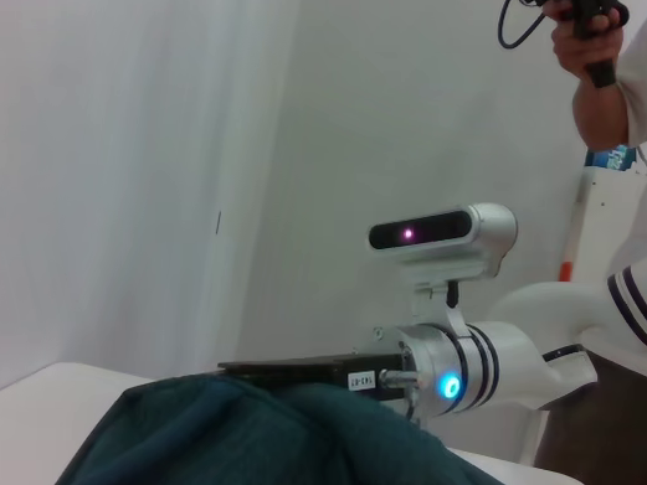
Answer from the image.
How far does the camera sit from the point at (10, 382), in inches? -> approx. 28.0 inches
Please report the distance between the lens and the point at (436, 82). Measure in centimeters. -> approx. 152.7 centimeters
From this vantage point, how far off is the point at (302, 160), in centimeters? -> approx. 155.2 centimeters
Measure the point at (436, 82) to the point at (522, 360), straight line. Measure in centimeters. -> approx. 111.7 centimeters
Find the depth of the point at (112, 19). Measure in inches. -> approx. 28.9 inches
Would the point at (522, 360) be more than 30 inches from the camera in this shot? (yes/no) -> no
